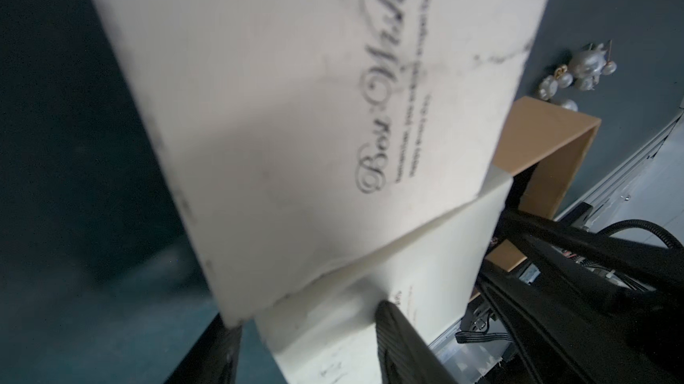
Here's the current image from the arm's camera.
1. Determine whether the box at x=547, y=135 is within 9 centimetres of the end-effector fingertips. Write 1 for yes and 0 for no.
0
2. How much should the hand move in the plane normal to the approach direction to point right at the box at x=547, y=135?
right by 12.3 centimetres / up by 4.0 centimetres
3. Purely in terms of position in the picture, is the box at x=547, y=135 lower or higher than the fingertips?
higher
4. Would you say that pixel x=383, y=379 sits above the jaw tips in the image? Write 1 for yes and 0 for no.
0
